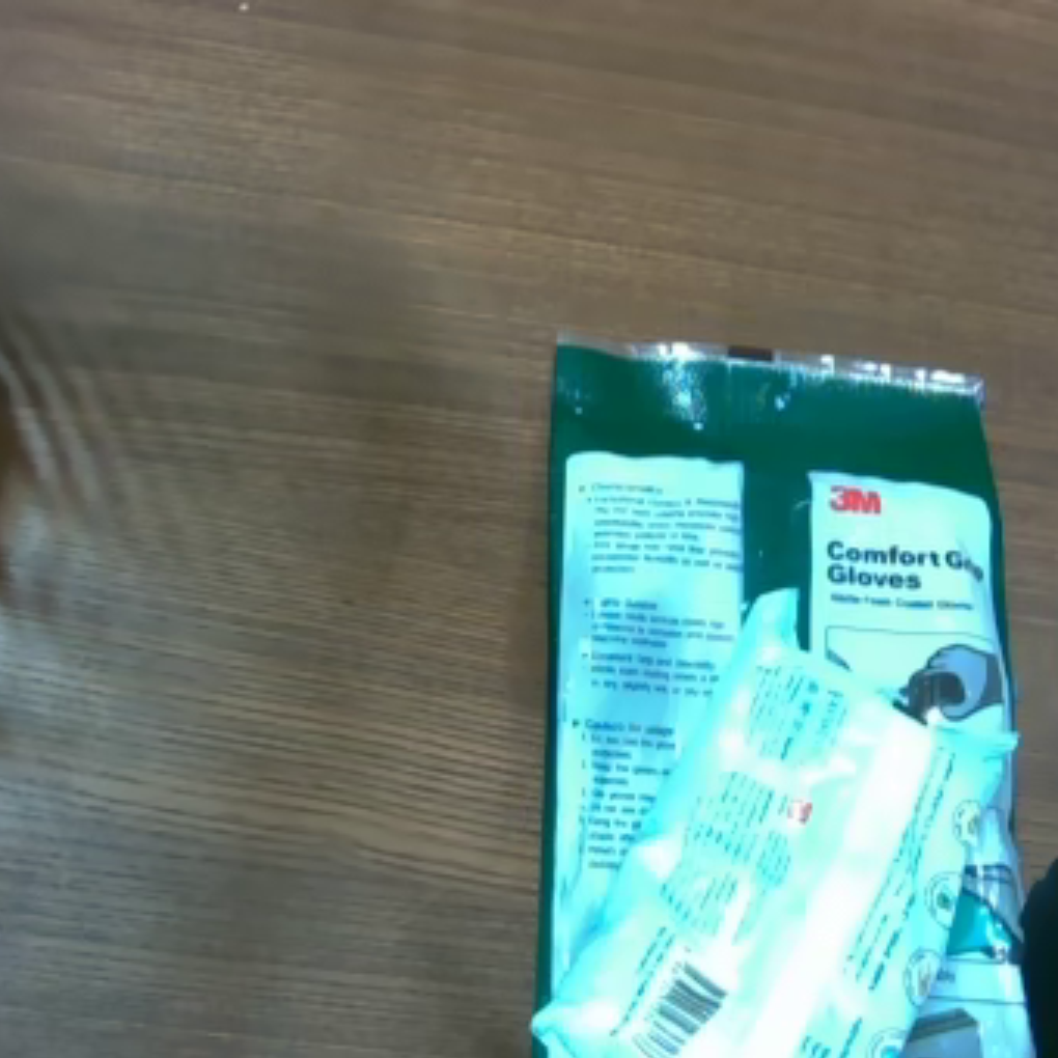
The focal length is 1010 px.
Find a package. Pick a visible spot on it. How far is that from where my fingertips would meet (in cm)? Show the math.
Where the fingertips would meet: pixel (502, 920), depth ≈ 9.5 cm
Package: pixel (767, 935), depth ≈ 22.7 cm
Forward = object depth − fingertip depth = 22.7 − 9.5 = 13.2 cm
Right of the fingertips ≈ 5.8 cm
Down from the fingertips ≈ 5.0 cm
Total distance = √(forward² + right² + down²) = √(13.2² + 5.8² + 5.0²) = 15.3 cm
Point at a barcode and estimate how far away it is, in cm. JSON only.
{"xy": [689, 1000], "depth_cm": 22.4}
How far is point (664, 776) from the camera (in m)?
0.26
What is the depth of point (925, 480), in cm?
30.1
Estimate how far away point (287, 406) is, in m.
0.30
